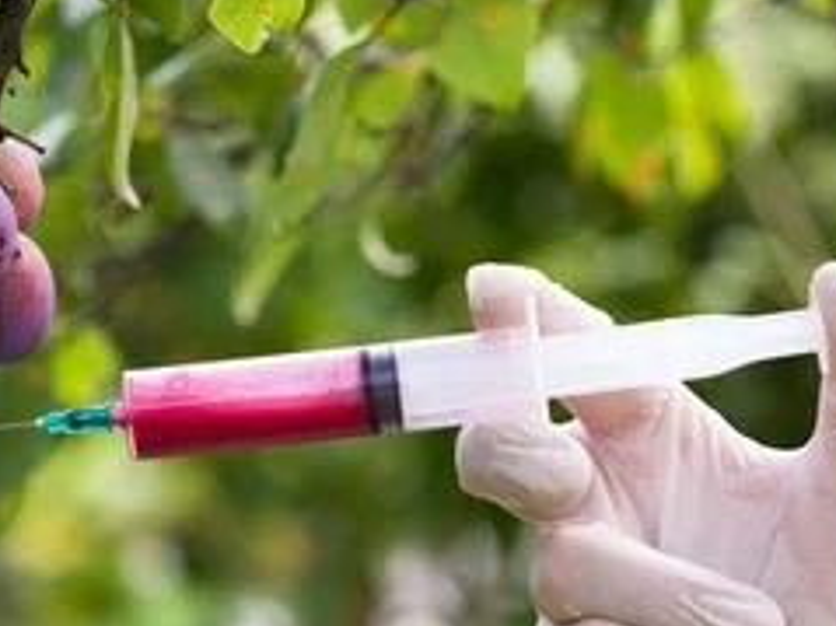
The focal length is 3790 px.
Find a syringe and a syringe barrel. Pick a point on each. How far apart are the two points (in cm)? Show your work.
Syringe: pixel (418, 382), depth ≈ 77.2 cm
Syringe barrel: pixel (260, 403), depth ≈ 75.5 cm
Offset across the image ≈ 3.2 cm
Depth offset = 77.2 − 75.5 = 1.7 cm
Total distance = √(offset across the image² + depth offset²) = √(3.2² + 1.7²) = 3.6 cm
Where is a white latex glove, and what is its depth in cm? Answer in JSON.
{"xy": [739, 596], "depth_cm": 80.5}
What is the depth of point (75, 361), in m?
1.045
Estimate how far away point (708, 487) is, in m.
0.842
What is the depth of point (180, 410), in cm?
74.5
